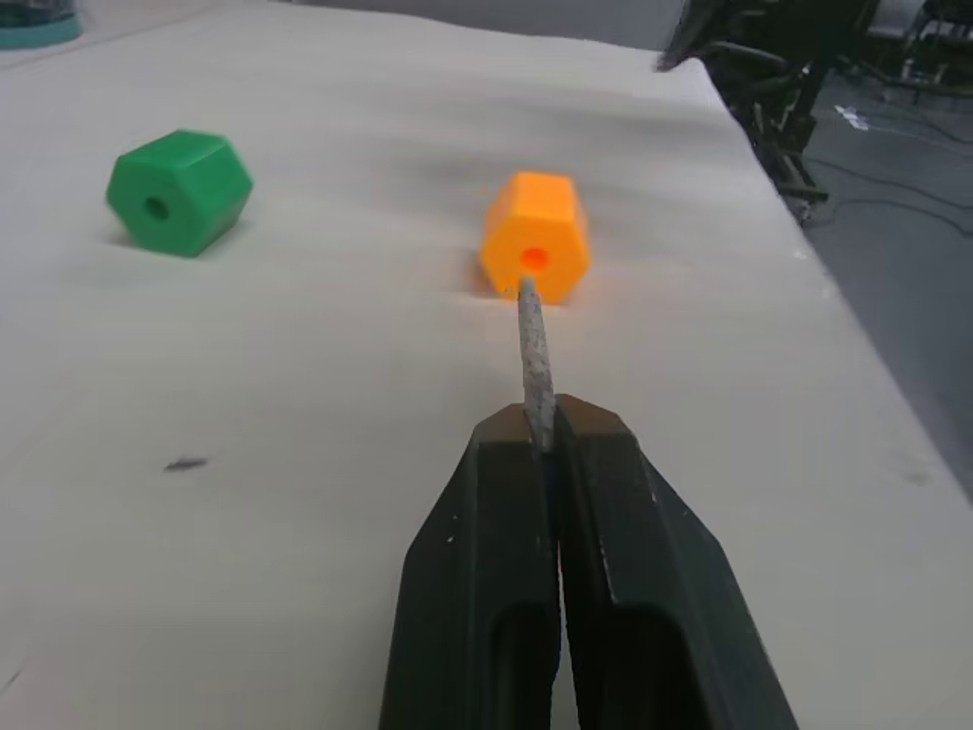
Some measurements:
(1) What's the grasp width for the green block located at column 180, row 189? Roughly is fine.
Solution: Looks like 4 centimeters.
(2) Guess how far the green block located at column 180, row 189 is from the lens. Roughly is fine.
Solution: Roughly 17 centimeters from the viewpoint.
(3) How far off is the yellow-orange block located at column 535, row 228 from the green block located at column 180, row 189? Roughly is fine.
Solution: 10 centimeters
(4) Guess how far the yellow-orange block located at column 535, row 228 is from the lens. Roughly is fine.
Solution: About 16 centimeters.
